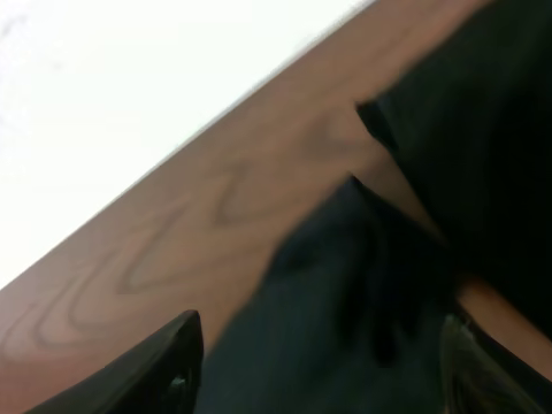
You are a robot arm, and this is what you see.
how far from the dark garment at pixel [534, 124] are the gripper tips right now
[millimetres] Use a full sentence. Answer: The distance from the fingertips to the dark garment at pixel [534, 124] is 118 mm.
